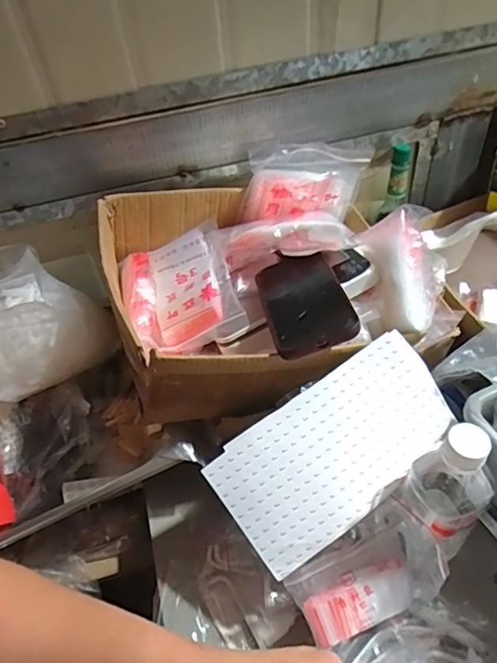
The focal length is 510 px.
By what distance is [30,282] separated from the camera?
23.81 inches

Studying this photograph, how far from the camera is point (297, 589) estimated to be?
1.559ft

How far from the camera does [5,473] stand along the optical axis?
59.2 centimetres

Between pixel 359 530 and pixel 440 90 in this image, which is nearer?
pixel 359 530

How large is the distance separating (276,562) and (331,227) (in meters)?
0.351

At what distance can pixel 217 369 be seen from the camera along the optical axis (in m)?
0.482

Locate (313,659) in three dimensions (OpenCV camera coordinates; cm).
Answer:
(3.6, 18.0, 28.0)

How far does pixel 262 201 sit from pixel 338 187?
96 mm

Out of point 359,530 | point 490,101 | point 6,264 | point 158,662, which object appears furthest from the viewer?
point 490,101

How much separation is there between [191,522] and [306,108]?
51.1 centimetres

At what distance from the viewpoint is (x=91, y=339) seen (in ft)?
1.986

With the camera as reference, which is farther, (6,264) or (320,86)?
(320,86)

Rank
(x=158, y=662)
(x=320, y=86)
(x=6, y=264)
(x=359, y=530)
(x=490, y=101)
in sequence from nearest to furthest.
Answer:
(x=158, y=662) → (x=359, y=530) → (x=6, y=264) → (x=320, y=86) → (x=490, y=101)

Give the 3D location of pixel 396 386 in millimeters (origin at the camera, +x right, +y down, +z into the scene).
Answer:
(149, 56, 514)

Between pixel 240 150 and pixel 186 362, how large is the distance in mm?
315

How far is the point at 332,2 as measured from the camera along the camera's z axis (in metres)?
0.543

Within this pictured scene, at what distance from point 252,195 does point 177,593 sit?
0.471 metres

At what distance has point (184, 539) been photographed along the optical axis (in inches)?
23.19

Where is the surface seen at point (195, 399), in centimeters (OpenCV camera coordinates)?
(-5.5, 7.1, 52.7)

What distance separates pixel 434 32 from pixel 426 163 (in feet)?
0.577

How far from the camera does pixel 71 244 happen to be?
681mm

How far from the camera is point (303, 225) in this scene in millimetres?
570
